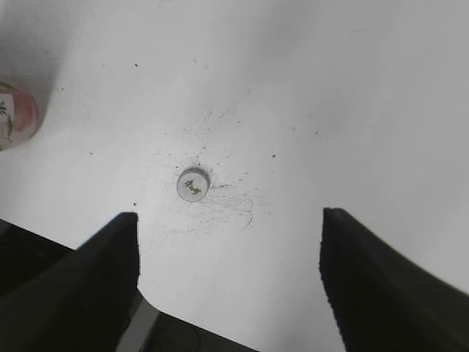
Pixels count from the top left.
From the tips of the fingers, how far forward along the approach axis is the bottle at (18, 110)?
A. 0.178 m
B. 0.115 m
A
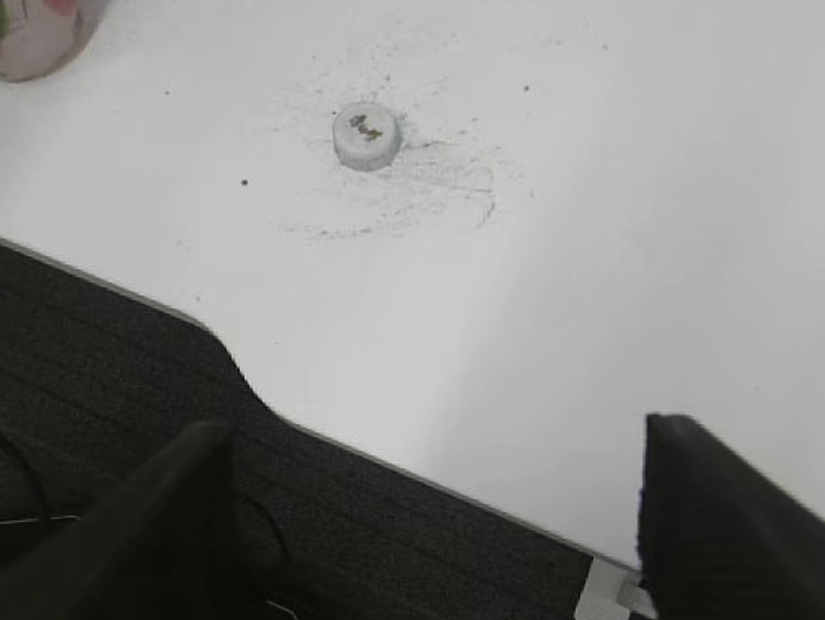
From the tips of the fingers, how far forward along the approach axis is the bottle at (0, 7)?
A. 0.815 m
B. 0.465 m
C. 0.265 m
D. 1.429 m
C
